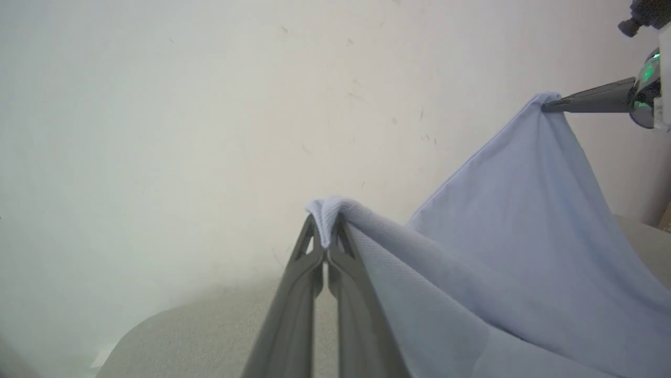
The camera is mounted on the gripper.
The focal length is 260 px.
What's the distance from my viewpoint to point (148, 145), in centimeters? Somewhere near 48 centimeters.
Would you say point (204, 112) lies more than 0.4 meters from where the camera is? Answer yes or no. yes
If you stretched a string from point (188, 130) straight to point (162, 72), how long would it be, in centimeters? Roughly 11 centimeters in a straight line.
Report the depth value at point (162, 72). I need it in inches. 17 inches from the camera.
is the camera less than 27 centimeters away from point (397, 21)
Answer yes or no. no
